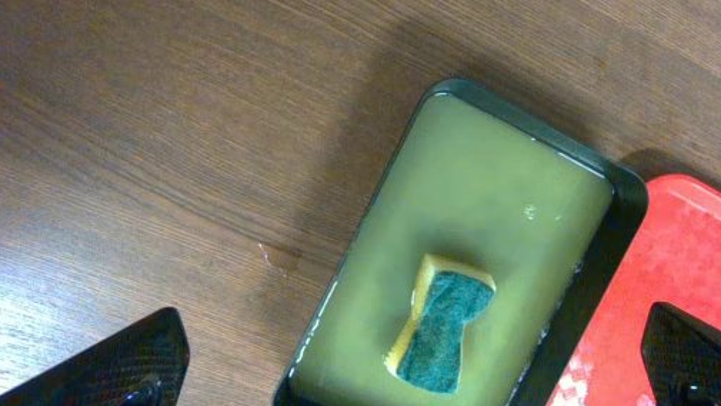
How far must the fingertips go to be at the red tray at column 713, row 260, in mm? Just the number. 397
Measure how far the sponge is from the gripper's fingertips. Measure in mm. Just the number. 247
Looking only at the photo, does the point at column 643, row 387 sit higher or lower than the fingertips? lower
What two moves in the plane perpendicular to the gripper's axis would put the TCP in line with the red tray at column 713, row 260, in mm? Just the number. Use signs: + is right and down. [254, 175]
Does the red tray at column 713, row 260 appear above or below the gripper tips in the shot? above
